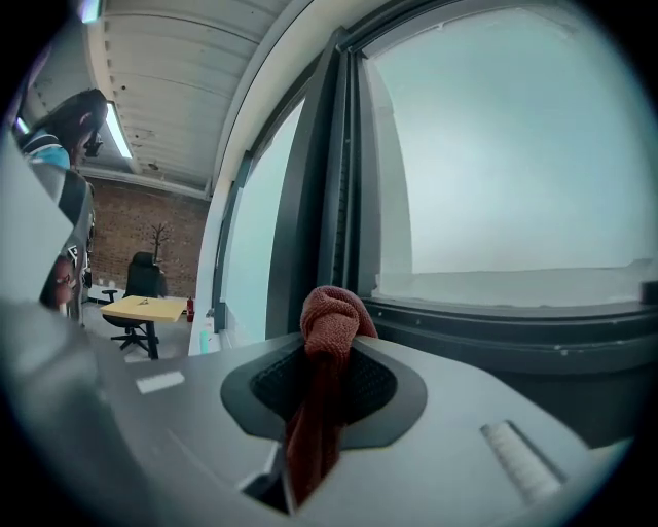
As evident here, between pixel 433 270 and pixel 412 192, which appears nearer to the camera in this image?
pixel 433 270

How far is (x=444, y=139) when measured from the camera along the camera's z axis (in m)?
0.159

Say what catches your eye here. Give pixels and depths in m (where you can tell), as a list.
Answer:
- cloth (327, 324): 0.086 m
- bottom rail (514, 330)

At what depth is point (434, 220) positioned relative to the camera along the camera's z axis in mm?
171

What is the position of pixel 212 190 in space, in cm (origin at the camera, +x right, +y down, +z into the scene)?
(-240.0, -141.3, 260.8)

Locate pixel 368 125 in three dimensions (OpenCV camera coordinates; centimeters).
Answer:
(7.5, -25.2, 23.2)

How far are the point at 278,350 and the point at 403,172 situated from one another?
26.8cm

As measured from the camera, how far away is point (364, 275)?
19.4 centimetres

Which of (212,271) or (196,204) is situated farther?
(196,204)

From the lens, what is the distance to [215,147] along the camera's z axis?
1.640 metres

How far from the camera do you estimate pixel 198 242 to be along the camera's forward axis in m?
2.654

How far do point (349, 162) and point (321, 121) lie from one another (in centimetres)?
10.8

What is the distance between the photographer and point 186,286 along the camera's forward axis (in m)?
2.511

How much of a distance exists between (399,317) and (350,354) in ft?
0.237

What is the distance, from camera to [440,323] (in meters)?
0.102

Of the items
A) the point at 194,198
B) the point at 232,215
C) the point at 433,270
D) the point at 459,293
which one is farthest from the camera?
the point at 194,198

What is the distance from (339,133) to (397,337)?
0.915 ft

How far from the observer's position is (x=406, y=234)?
0.198 metres
